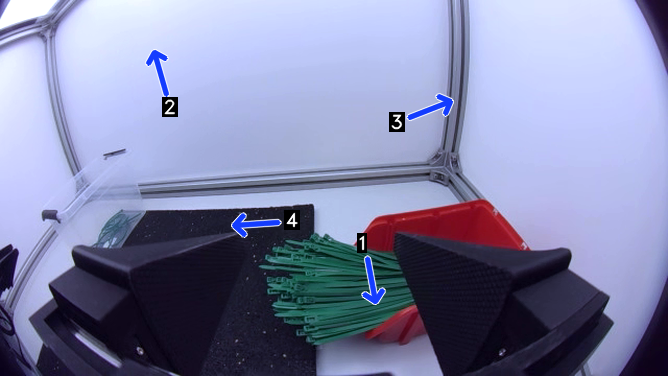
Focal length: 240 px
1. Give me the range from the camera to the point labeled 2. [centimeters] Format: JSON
{"value_cm": 44}
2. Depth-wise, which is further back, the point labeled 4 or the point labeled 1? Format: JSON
{"value": "point labeled 4"}
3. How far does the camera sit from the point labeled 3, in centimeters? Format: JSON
{"value_cm": 52}
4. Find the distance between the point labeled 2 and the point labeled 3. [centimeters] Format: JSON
{"value_cm": 77}
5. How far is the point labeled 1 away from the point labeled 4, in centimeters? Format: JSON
{"value_cm": 34}
